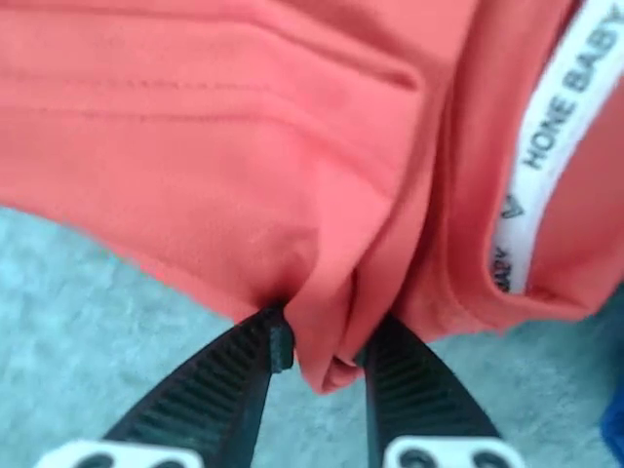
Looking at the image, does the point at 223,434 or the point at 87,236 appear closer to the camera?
the point at 223,434

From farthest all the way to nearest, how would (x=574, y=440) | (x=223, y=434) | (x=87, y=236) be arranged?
1. (x=574, y=440)
2. (x=87, y=236)
3. (x=223, y=434)

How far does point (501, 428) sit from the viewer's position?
0.467 ft

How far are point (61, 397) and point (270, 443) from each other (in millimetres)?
74

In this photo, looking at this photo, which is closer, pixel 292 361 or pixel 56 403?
pixel 292 361

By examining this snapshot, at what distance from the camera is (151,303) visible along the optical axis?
12.9 centimetres

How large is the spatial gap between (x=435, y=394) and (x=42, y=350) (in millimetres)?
126

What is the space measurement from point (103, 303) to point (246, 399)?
0.213ft

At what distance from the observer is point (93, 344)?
0.140 meters

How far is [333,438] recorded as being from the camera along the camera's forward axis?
15.2 centimetres

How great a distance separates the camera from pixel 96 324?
0.135 meters

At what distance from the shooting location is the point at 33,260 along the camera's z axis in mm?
125

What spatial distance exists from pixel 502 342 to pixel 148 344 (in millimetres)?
106

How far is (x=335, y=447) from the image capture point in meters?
0.154

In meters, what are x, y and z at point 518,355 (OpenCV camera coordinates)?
(0.057, 0.035, 0.127)

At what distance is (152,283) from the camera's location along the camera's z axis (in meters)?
0.123

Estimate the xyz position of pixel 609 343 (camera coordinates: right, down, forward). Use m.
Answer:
(0.080, 0.030, 0.122)
